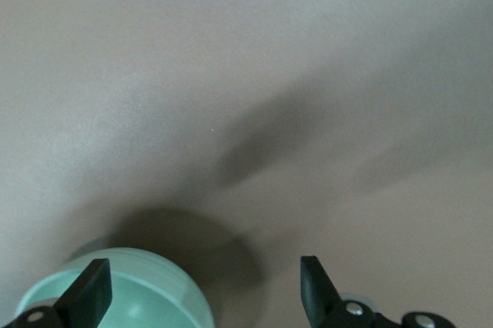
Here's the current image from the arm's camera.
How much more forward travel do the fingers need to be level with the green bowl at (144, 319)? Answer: 2.6 inches more.
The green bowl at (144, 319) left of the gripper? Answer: Yep
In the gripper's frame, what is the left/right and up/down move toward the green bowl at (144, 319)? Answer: It's 2.0 inches to the left and 3.1 inches down in the gripper's frame.
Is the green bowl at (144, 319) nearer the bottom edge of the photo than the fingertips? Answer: Yep.
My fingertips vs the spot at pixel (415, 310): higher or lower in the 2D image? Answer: The fingertips are higher in the 2D image.
